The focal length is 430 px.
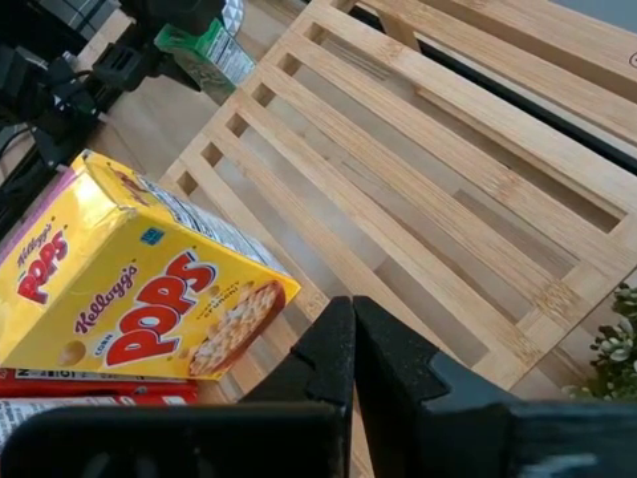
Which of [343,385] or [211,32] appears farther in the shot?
[211,32]

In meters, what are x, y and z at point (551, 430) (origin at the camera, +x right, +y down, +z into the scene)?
(0.019, 0.015, 0.034)

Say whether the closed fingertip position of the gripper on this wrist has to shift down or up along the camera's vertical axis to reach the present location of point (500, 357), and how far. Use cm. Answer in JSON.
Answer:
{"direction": "down", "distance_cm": 3.3}

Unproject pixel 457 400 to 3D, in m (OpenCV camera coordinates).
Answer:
(0.019, 0.022, 0.058)

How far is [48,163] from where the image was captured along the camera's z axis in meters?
0.675

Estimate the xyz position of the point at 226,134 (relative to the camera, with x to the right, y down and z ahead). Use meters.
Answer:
(-0.065, -0.073, 0.300)

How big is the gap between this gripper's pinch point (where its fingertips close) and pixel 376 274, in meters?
0.119

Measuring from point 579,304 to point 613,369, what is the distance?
3.1cm

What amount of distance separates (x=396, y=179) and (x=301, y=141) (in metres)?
0.071

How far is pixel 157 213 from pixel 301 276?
109 mm

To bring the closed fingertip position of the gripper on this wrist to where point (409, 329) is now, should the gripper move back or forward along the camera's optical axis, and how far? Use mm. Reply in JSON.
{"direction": "back", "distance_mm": 26}

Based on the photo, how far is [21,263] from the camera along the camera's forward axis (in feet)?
0.483

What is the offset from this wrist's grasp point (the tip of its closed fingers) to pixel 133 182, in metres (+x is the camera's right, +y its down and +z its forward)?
(-0.080, -0.040, 0.053)

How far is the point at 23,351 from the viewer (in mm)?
142

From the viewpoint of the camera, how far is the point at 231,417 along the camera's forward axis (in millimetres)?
34

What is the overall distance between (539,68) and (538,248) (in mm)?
92

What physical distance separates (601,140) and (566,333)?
0.300ft

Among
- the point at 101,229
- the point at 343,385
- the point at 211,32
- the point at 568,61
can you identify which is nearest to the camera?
the point at 343,385

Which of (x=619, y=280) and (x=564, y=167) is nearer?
(x=619, y=280)

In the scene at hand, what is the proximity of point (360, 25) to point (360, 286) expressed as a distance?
16.7 cm

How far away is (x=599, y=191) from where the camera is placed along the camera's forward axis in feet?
0.610

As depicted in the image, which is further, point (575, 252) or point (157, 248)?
point (575, 252)

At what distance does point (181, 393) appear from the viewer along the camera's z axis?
23.4 centimetres

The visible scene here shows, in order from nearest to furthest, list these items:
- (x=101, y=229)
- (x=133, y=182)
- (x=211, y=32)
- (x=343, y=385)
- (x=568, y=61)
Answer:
(x=343, y=385), (x=101, y=229), (x=133, y=182), (x=568, y=61), (x=211, y=32)

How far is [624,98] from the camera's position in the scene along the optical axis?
0.629 feet

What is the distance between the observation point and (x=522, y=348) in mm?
182

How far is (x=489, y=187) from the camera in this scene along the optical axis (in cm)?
20.7
